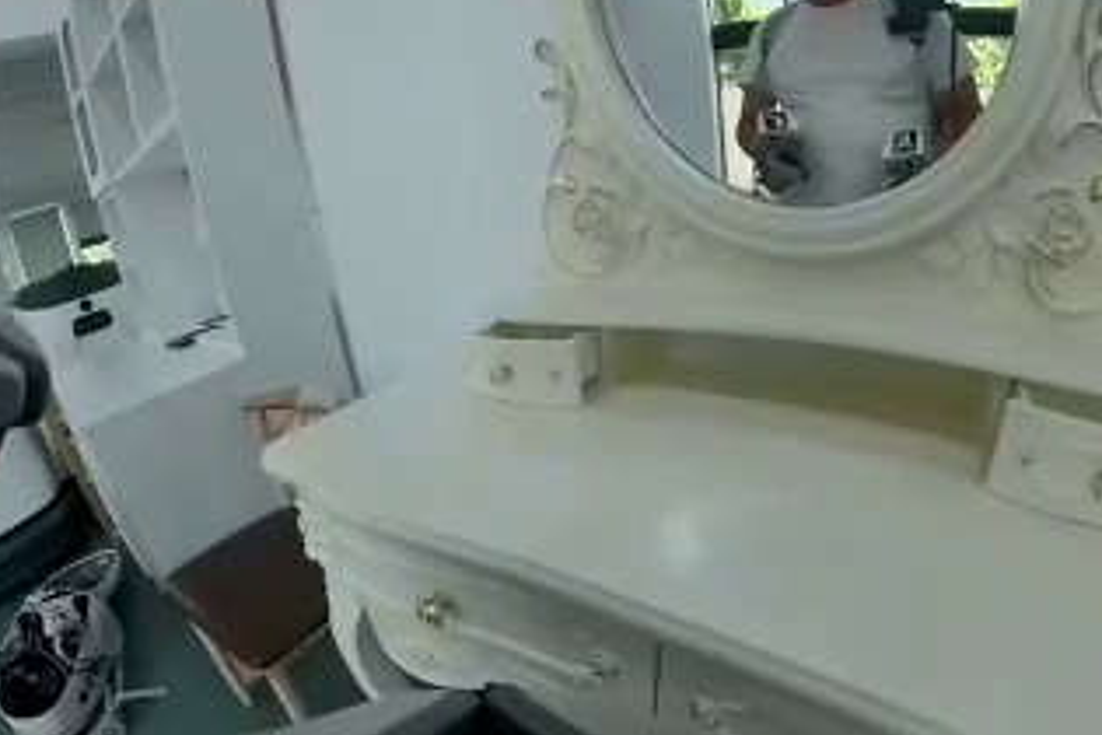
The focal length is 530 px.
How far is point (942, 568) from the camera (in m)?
0.281
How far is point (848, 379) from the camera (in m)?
0.514
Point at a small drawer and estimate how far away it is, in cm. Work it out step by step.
Pixel: (526, 365)
Edge pixels: (466, 360), (596, 369)
Span in the image = √((596 - 466)² + (369 - 360)²) = 130 px
Physical span ≈ 15.4 cm
Depth = focal length · physical span / span in the image = 530 · 15.4 / 130 = 62.8 cm
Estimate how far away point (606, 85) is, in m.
0.548
